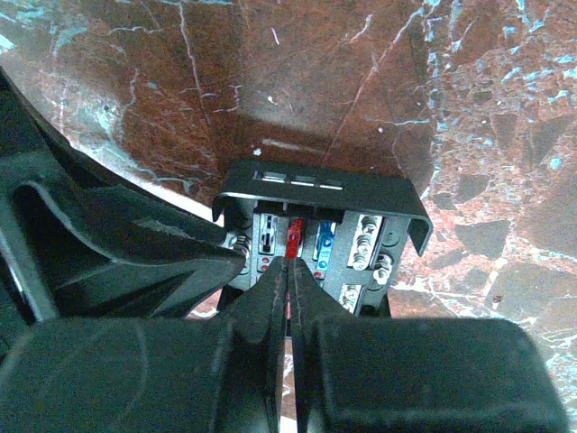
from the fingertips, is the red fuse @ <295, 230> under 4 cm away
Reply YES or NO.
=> YES
